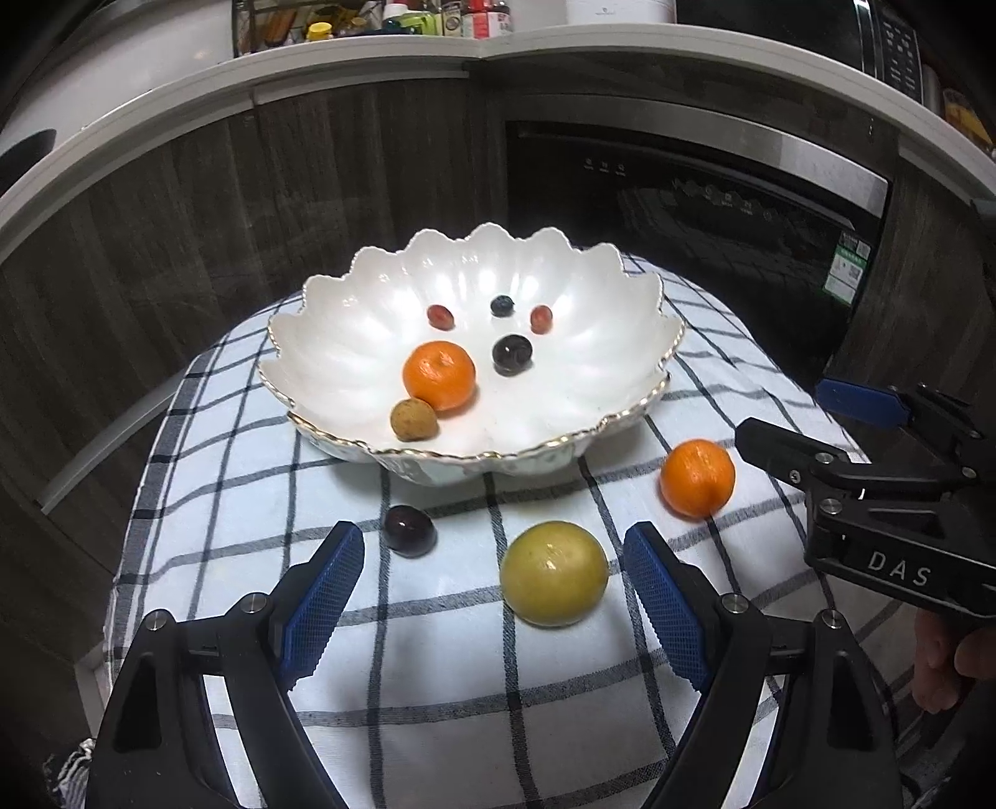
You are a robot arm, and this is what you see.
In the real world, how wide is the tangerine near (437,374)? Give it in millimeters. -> 47 mm.
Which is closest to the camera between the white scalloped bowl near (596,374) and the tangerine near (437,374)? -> The tangerine.
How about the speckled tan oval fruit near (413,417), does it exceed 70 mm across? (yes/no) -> No.
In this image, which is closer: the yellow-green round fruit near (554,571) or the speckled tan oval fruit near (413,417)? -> The yellow-green round fruit.
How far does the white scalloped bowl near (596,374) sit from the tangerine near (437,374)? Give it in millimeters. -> 114 mm.
